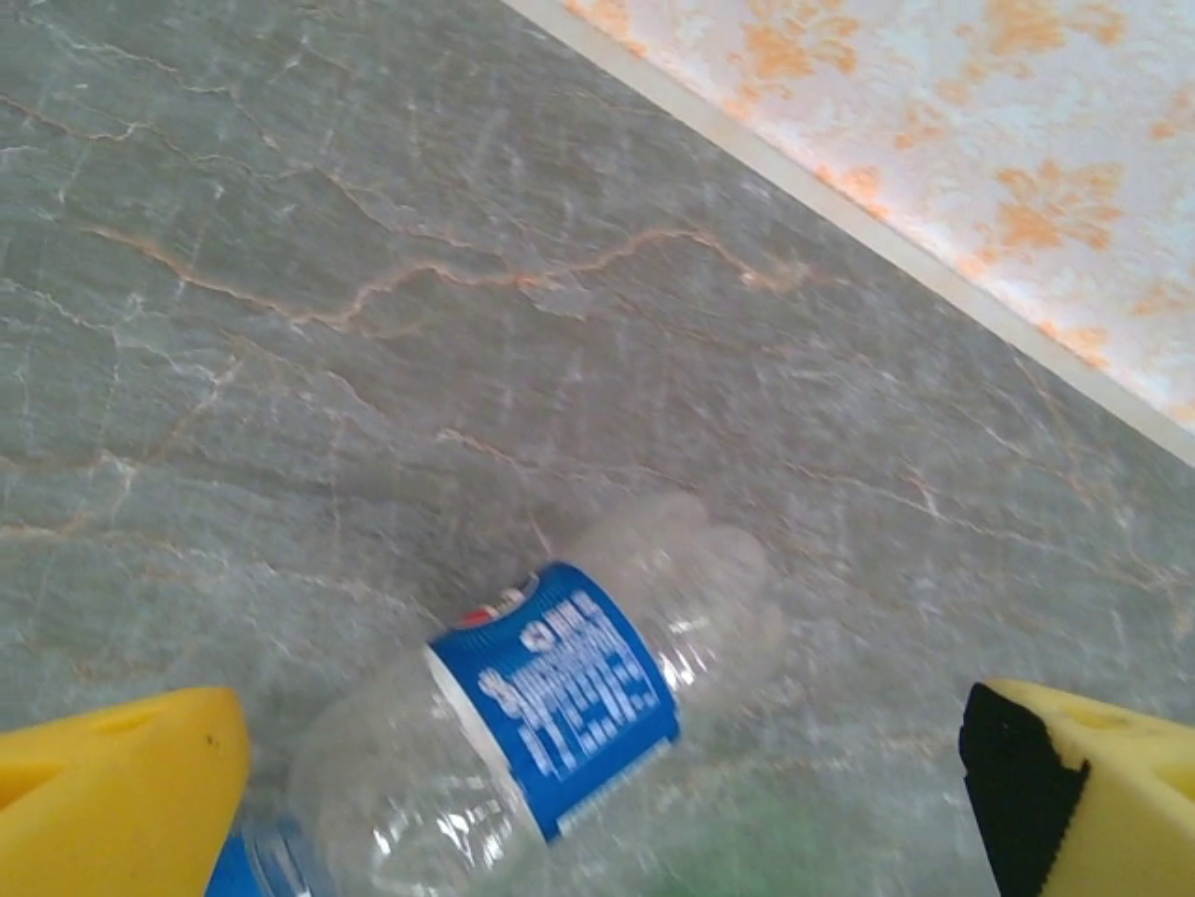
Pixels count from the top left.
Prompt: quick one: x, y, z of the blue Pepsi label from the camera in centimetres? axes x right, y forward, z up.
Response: -0.6, 16.8, -5.3

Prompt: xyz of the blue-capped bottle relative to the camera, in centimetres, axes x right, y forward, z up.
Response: -1.4, 16.1, -6.2

